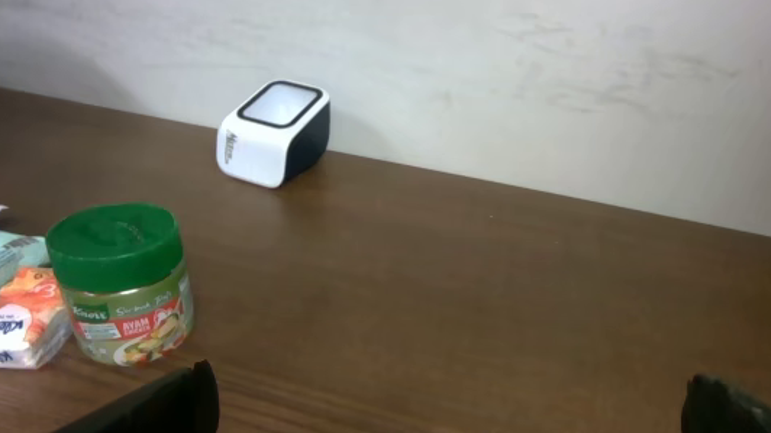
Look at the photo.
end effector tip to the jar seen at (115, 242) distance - 25 cm
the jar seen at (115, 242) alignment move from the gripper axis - left by 19 cm, then down by 5 cm
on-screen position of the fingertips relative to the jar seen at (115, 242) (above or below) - below
